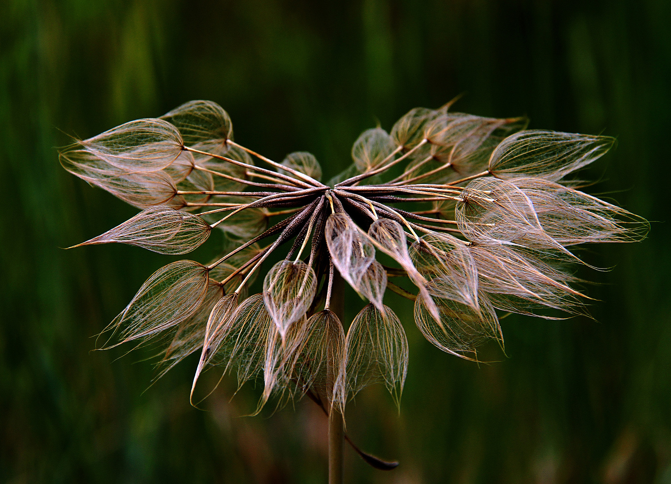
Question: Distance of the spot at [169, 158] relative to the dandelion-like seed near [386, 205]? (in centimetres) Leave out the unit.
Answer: 2.9

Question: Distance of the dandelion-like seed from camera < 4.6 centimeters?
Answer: No

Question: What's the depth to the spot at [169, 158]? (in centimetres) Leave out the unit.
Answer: 8.7

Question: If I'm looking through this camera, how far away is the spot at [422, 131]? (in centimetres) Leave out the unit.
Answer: 10.3

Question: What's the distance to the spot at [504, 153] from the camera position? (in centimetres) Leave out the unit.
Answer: 8.7

